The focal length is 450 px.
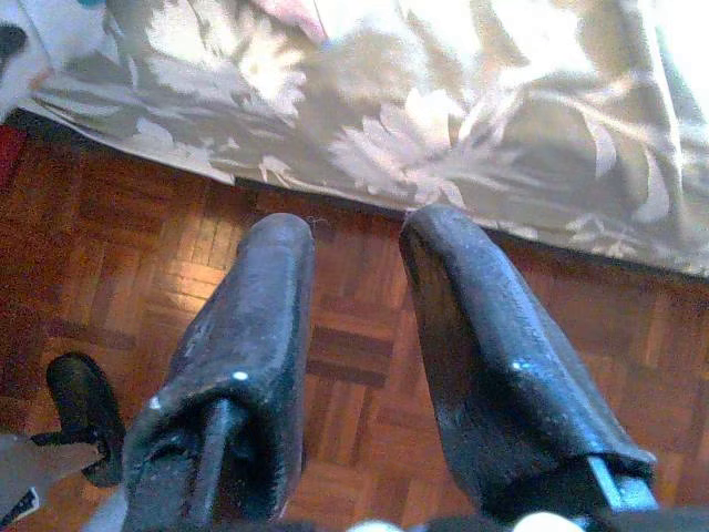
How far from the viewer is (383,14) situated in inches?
10.29

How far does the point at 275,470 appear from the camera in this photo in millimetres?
63

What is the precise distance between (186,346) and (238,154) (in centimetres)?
41.3

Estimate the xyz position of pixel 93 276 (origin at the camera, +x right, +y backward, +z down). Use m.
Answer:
(-0.390, -0.672, 0.024)

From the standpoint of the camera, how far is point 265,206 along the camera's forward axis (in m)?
0.680

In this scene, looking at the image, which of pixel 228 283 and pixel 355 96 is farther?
pixel 355 96

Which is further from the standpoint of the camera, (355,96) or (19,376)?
(19,376)

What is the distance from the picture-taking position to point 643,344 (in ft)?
2.442

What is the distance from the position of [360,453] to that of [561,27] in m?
0.635

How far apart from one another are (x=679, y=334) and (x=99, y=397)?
93.4 centimetres

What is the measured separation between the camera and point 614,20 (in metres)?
0.256

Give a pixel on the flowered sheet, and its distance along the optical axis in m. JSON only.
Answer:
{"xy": [442, 100], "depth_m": 0.297}

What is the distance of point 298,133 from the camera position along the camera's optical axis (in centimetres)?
36.4

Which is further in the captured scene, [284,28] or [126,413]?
[126,413]

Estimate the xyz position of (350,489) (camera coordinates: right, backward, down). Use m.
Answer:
(0.000, -0.700, 0.362)

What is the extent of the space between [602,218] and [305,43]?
0.318 m

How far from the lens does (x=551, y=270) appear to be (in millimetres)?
733

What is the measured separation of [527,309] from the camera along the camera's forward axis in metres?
0.063
